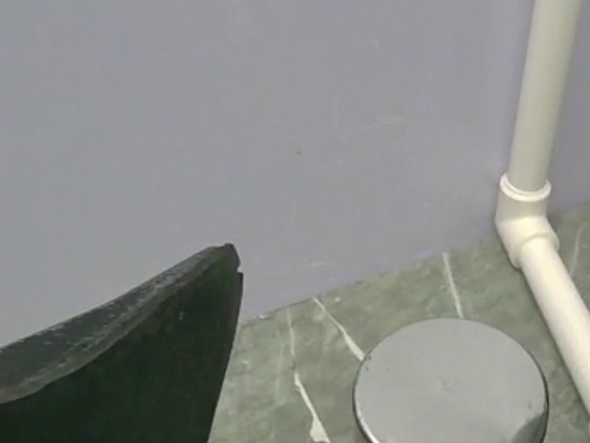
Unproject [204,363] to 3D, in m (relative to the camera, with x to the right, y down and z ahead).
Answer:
(-0.015, 0.025, 0.136)

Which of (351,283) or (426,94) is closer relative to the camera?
(426,94)

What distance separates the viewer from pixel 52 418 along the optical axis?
0.088 metres

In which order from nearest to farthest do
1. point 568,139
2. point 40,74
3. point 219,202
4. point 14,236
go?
point 40,74 < point 14,236 < point 219,202 < point 568,139

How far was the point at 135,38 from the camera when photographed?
34.4 centimetres

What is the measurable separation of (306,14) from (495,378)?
0.901 feet

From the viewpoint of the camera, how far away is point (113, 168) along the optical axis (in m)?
0.379

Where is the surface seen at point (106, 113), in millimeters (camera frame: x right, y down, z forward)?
(-84, -50, 361)

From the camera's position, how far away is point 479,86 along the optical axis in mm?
425

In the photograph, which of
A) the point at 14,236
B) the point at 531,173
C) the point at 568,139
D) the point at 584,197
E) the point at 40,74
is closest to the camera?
the point at 40,74

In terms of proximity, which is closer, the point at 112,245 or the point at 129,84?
the point at 129,84

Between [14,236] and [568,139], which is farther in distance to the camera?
[568,139]

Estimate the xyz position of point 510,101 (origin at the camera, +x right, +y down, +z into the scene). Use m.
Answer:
(0.133, -0.074, 0.437)

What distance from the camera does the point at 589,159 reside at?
1.624ft

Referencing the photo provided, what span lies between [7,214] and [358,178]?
0.180 meters

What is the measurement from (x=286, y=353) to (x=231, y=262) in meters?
0.293

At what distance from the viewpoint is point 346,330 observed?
1.462ft

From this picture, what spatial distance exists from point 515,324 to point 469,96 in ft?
0.462

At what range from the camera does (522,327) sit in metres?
0.435

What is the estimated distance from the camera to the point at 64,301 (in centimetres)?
41.5

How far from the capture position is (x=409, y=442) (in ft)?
0.378

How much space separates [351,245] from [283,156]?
3.29 inches

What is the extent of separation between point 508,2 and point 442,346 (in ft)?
1.043
